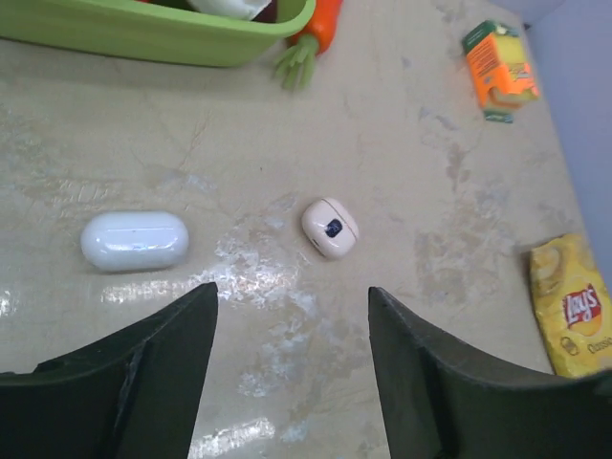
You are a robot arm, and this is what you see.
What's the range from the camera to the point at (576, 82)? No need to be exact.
65 cm
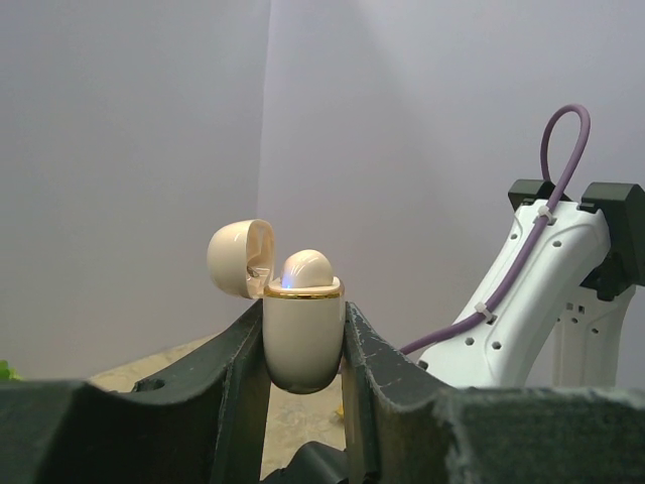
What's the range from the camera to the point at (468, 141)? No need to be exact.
75 cm
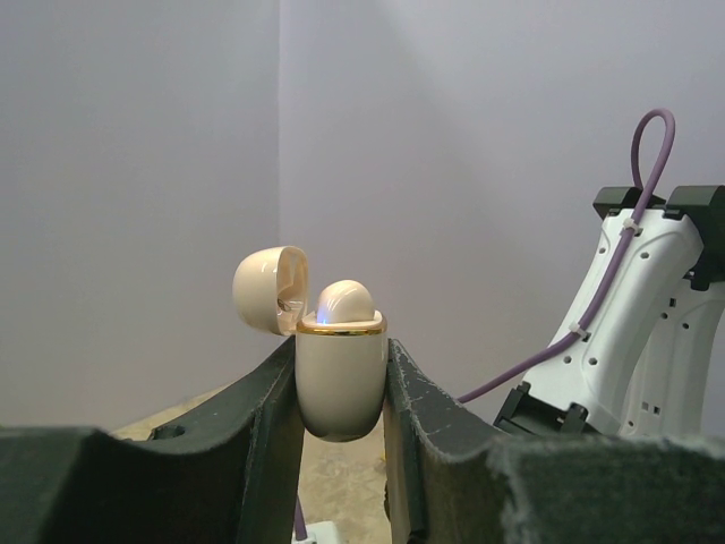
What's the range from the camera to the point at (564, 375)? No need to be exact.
33 cm
